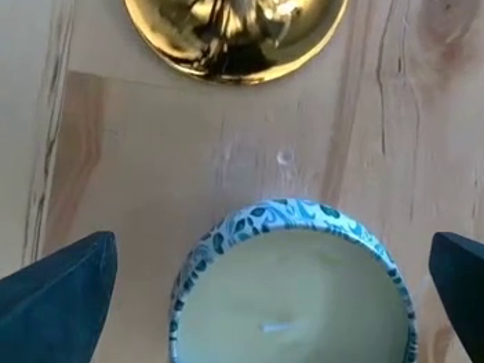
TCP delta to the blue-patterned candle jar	right 2 mm / down 16 mm / back 3 mm
